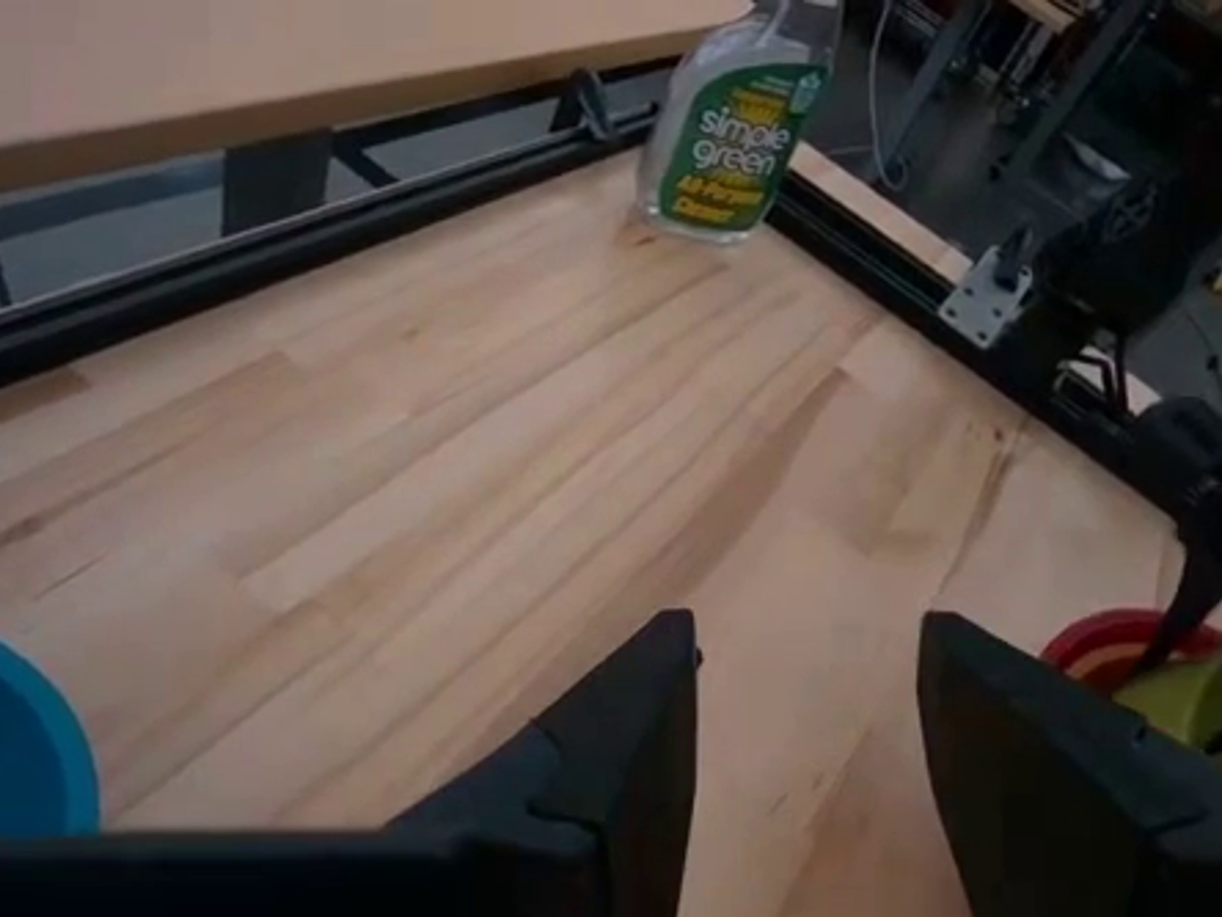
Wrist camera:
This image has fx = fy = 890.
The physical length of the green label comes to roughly 12cm.
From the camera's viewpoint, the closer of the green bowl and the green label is the green bowl.
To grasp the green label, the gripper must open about 8cm.
